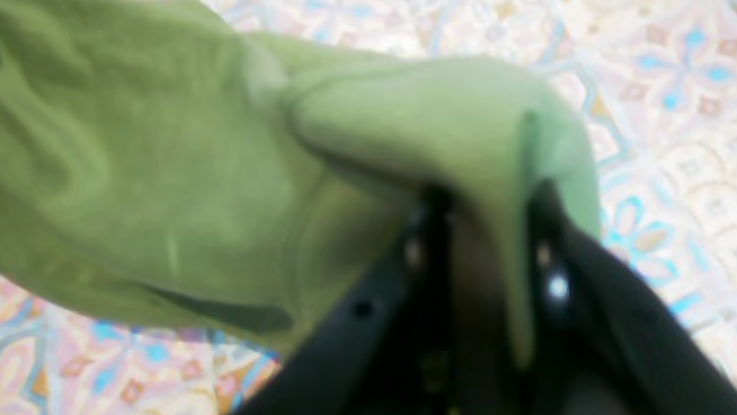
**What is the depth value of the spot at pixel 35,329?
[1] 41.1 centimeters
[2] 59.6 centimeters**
1

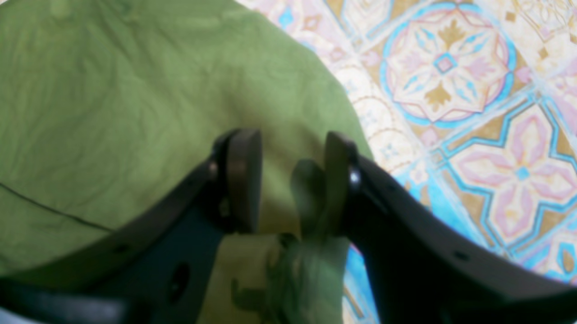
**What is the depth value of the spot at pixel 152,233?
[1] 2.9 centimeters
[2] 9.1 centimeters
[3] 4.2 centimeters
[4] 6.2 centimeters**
4

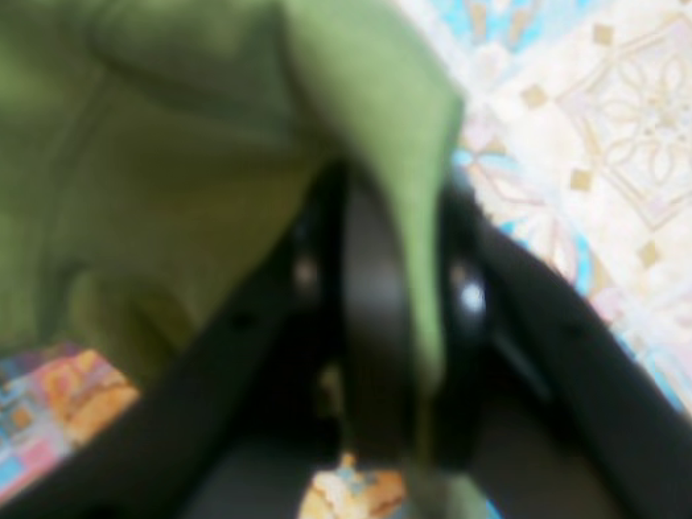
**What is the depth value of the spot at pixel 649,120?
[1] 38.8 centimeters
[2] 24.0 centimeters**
2

